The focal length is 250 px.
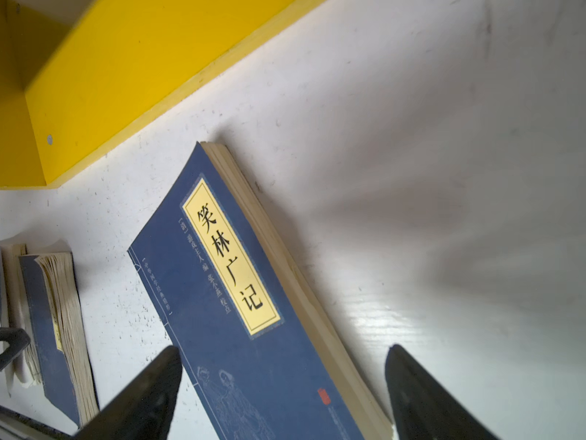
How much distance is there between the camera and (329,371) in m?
0.13

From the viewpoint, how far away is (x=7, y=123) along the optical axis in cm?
23.4

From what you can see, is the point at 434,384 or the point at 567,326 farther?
the point at 567,326

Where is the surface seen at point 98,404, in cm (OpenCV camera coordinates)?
(-22.8, 20.2, 28.2)

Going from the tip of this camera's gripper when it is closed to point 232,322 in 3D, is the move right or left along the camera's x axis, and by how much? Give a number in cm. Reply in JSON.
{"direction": "left", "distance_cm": 3.6}

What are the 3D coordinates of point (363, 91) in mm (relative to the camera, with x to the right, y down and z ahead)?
(35, -60, 123)

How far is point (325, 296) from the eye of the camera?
0.486 feet

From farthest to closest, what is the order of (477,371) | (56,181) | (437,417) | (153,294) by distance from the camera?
(56,181) → (153,294) → (477,371) → (437,417)

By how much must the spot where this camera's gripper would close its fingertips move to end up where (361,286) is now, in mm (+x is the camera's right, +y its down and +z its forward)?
(42, -15, 43)

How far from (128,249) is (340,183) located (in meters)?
0.19

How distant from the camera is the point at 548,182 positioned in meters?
0.10

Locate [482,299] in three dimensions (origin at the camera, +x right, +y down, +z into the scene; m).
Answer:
(0.085, 0.033, 0.114)

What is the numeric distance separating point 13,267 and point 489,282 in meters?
0.50

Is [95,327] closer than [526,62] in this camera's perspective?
No

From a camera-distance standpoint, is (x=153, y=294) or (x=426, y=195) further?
(x=153, y=294)

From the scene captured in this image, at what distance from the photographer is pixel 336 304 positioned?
0.478 feet

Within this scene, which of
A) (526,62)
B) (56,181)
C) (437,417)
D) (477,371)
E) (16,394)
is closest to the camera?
(437,417)

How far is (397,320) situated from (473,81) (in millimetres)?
108

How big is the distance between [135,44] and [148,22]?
18 mm

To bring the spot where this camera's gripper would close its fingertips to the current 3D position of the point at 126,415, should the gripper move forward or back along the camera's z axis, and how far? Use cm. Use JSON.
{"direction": "back", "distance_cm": 3.3}

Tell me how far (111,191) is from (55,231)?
12.8cm

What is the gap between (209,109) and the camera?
0.543 feet

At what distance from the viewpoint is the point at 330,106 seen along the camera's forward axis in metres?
0.13

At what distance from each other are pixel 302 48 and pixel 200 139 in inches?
3.45

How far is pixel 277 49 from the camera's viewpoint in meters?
0.14

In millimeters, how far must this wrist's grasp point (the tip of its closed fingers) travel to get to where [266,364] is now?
67

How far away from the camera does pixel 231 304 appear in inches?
6.28
